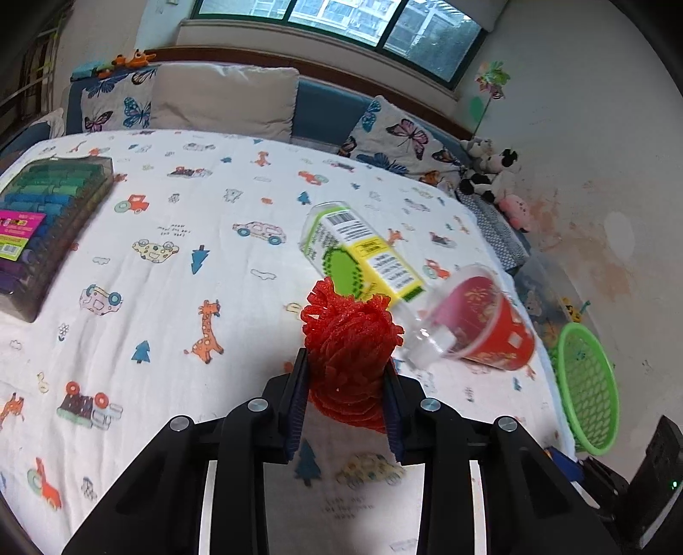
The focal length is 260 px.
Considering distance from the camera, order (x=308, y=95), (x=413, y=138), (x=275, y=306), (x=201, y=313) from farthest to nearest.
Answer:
(x=413, y=138) → (x=308, y=95) → (x=275, y=306) → (x=201, y=313)

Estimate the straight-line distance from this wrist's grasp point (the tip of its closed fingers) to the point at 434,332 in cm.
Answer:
8.9

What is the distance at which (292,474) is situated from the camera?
133 millimetres

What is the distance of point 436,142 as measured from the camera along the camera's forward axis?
103.5cm

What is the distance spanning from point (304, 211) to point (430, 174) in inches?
39.08

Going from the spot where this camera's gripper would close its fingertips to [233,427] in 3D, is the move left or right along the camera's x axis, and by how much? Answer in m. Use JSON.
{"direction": "left", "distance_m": 0.030}

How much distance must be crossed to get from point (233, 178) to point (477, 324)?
31.8 centimetres

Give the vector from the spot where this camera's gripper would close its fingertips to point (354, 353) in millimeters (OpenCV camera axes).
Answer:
(6, -10, -29)

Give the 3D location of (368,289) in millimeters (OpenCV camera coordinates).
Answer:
(21, -1, 200)

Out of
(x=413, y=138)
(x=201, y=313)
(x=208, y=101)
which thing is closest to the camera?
(x=201, y=313)

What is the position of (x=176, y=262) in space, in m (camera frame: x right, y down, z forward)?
(-0.142, -0.024, 0.195)

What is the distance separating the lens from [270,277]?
0.221 m

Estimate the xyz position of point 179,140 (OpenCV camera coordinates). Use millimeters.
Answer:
(-259, -240, 312)

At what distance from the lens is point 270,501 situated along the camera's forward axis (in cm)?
11.7

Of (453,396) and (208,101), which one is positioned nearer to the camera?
(453,396)

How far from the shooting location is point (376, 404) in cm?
10.6

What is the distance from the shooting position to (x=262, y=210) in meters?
0.272

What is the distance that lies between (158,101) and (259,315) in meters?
1.047

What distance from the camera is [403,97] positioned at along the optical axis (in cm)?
115.6

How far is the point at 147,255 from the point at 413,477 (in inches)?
11.19

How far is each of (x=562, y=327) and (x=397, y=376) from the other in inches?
35.50

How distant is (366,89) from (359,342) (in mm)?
1481

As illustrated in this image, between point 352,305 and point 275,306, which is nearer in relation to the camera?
point 352,305

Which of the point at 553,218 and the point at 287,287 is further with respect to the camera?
the point at 553,218

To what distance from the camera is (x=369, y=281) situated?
197mm

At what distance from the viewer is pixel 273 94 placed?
76.2cm

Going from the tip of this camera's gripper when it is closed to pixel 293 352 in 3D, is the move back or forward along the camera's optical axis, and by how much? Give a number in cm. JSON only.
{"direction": "forward", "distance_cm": 5.6}
